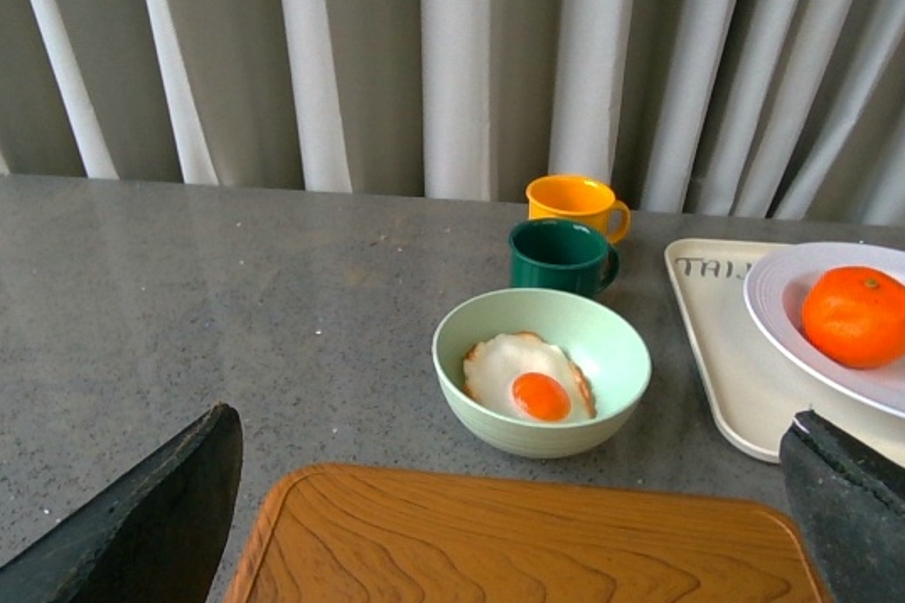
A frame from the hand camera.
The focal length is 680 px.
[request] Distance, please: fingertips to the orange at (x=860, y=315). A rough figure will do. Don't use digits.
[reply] Forty-five centimetres.
